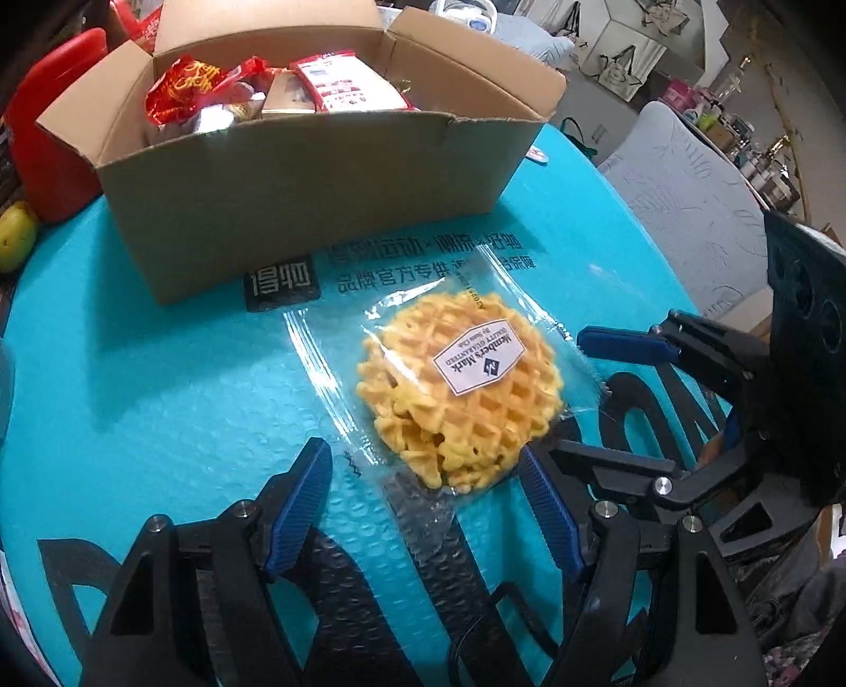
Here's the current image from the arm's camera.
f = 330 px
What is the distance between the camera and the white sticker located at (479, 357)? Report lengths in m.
Maybe 0.126 meters.
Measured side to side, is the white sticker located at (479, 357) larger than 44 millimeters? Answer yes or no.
no
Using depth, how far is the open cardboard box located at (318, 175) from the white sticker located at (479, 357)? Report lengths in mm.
Roughly 100 millimeters in a straight line.
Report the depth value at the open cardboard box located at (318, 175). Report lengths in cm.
11.3 centimeters, roughly.
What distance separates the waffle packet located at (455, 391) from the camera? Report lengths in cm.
11.8 centimeters from the camera.
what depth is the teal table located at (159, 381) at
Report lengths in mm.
Maybe 110 millimeters.
